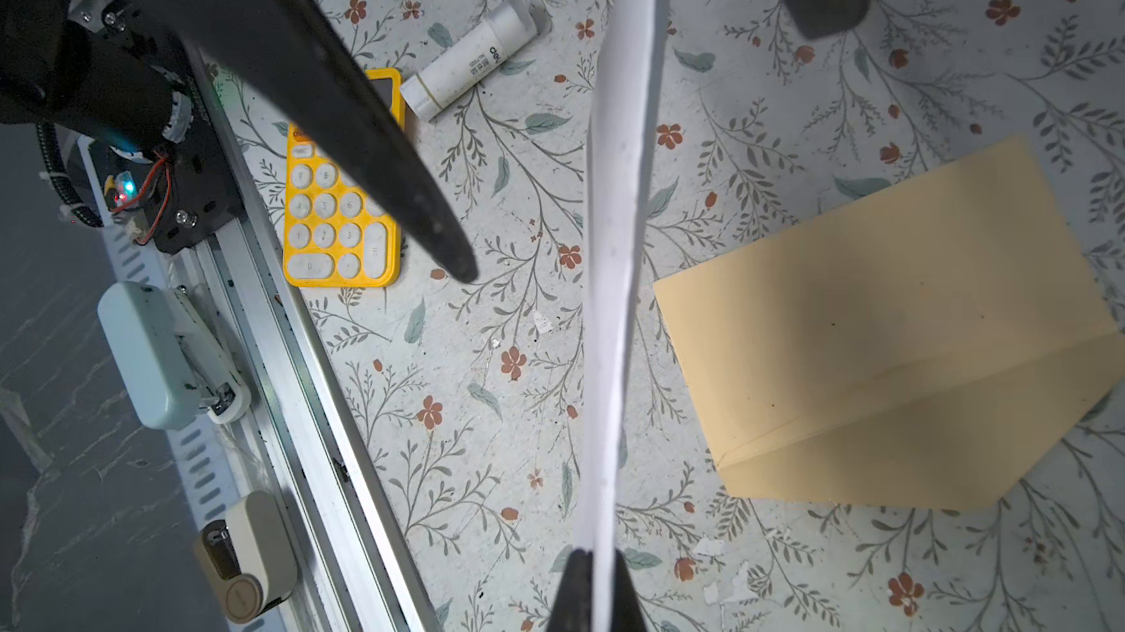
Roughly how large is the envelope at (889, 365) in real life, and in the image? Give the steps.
Actual span ~ 22.0 cm
Endpoints: (707, 440), (1094, 282)
Span in the image = sqrt((1094 - 707)**2 + (440 - 282)**2) = 418 px
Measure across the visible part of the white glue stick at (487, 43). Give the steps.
Actual span ~ 9.7 cm
Endpoints: (411, 107), (529, 9)
Span in the image = sqrt((529 - 411)**2 + (107 - 9)**2) = 153 px
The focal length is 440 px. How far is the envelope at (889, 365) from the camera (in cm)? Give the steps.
Depth = focal length * actual span / span in the image = 440 * 22.0 / 418 = 23.2 cm
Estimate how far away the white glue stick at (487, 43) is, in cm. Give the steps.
Depth = focal length * actual span / span in the image = 440 * 9.7 / 153 = 27.9 cm
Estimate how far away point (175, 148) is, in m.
0.33
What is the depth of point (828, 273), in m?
0.25
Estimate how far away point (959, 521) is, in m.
0.23
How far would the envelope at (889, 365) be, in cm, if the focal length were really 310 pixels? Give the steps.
Depth = focal length * actual span / span in the image = 310 * 22.0 / 418 = 16.3 cm
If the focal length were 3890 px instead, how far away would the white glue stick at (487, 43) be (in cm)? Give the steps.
Depth = focal length * actual span / span in the image = 3890 * 9.7 / 153 = 246.6 cm
